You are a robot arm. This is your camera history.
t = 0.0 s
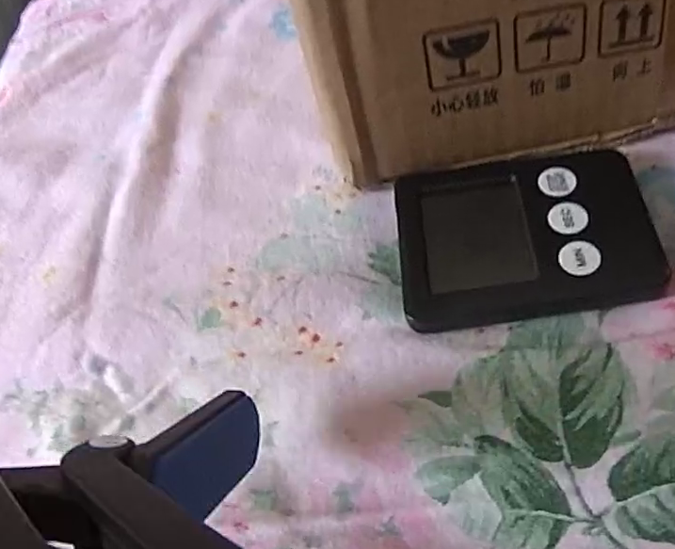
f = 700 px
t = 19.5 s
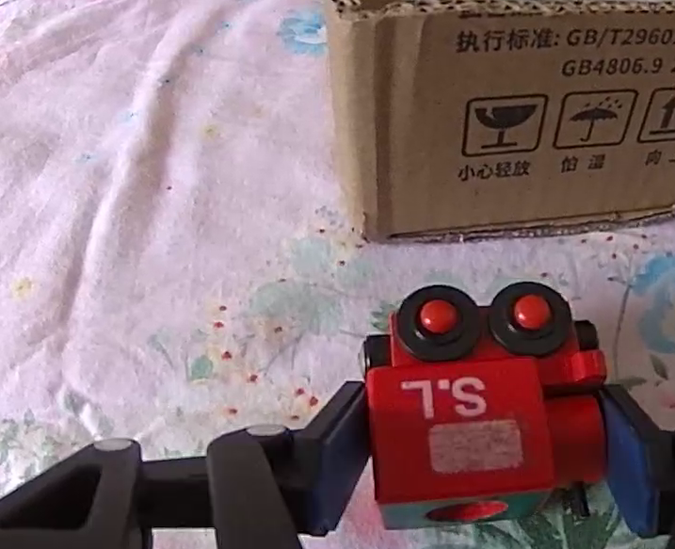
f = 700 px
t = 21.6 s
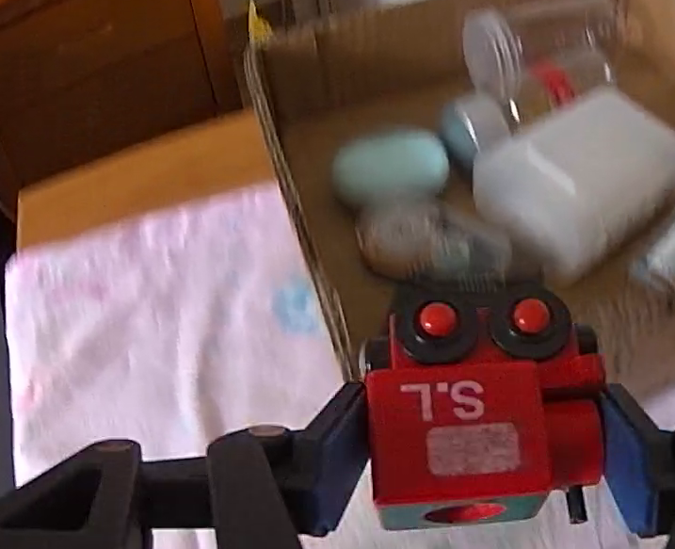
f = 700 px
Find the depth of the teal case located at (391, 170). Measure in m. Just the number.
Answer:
0.340
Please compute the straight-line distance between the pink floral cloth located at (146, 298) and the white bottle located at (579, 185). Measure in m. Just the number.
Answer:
0.221
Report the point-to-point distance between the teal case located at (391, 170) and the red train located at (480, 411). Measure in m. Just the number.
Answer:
0.221
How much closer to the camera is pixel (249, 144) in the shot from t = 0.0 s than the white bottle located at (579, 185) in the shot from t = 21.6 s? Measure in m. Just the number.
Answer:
0.041
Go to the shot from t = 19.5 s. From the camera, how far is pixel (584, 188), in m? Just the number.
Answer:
0.186
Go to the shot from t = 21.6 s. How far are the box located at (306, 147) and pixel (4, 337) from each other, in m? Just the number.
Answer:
0.616
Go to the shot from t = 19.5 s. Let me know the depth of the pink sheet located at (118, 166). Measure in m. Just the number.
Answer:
0.228
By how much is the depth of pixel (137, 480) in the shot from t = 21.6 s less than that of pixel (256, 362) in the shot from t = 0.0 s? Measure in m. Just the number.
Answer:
0.090
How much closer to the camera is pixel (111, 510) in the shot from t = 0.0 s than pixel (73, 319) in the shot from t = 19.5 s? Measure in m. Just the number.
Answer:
0.109
